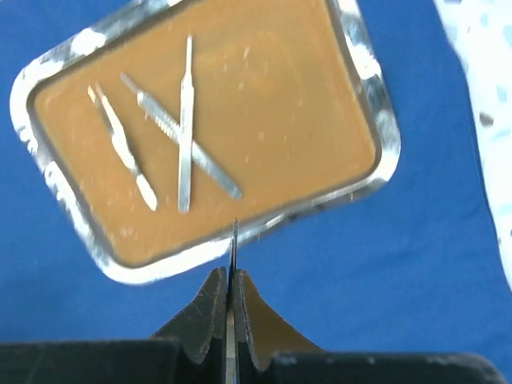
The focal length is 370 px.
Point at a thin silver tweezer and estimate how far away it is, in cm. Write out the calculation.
Location: (100, 101)
Endpoints: (94, 88), (153, 210)
Span in pixels = √((153 - 94)² + (210 - 88)²) = 136 px
True span ≈ 10.2 cm
Distance from the camera = focal length × true span / span in pixels = 370 × 10.2 / 136 = 27.7 cm
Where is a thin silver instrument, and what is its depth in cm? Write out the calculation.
Location: (187, 90)
Endpoints: (183, 211), (189, 35)
Span in pixels = √((189 - 183)² + (211 - 35)²) = 176 px
True span ≈ 12.9 cm
Distance from the camera = focal length × true span / span in pixels = 370 × 12.9 / 176 = 27.1 cm
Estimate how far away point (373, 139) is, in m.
0.269
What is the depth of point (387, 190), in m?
0.281
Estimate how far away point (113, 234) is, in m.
0.317
